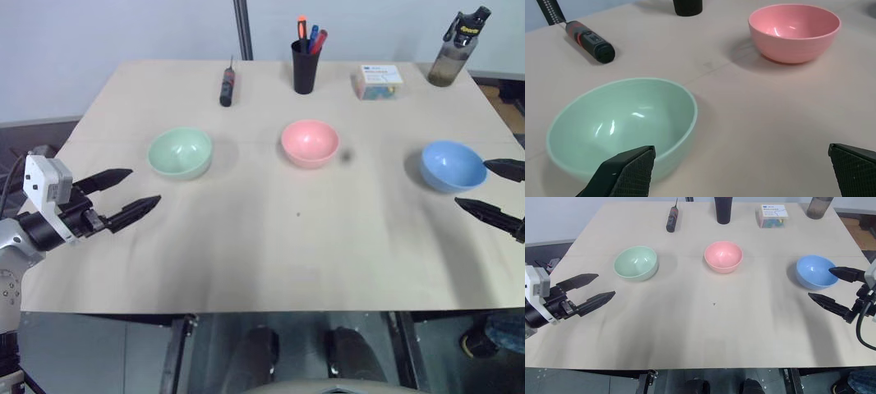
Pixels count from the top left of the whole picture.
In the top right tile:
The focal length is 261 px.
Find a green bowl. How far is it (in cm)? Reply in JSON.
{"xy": [622, 125], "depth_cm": 29.4}
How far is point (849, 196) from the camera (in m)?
0.089
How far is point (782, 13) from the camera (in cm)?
43.7
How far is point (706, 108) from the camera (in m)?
0.330
